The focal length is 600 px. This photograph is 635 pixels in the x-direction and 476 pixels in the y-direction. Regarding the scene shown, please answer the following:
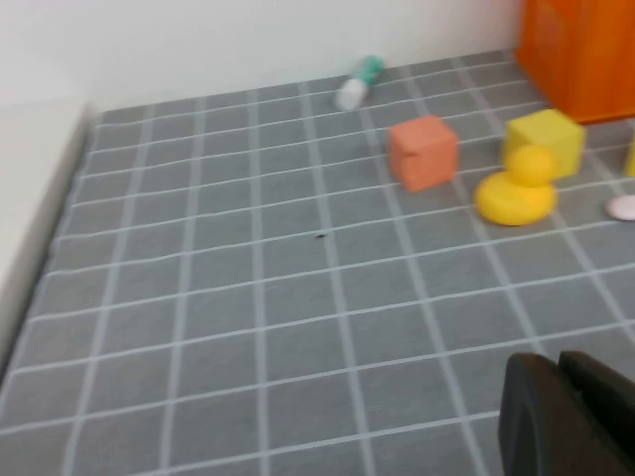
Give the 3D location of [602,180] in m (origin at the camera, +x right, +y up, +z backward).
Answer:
(0.194, 0.044, -0.406)

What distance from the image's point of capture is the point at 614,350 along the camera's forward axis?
30.4 centimetres

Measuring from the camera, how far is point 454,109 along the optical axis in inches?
19.75

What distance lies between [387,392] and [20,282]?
261 mm

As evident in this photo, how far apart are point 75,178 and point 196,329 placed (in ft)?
0.73

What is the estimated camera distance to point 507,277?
1.153 feet

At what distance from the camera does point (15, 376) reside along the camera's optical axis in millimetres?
345

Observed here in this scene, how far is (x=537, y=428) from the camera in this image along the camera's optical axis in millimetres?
85

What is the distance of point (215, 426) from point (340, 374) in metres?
0.07

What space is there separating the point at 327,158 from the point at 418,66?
16.4cm

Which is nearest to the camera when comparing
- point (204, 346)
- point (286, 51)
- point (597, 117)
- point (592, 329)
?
point (592, 329)

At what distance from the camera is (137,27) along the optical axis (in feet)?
1.76

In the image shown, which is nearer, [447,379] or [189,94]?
[447,379]

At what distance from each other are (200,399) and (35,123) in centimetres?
36.3

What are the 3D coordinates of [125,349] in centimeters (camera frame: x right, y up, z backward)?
(-10.9, -6.0, -34.9)

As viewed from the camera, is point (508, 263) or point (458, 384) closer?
point (458, 384)

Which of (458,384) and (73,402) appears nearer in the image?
(458,384)

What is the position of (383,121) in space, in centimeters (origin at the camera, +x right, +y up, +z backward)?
(5.8, 10.5, -50.2)

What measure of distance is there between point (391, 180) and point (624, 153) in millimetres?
163

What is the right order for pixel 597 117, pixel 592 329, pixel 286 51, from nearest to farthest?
1. pixel 592 329
2. pixel 597 117
3. pixel 286 51

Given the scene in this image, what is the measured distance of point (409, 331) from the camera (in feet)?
1.08

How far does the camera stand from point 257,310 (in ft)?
1.17

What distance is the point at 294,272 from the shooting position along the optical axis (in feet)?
1.24
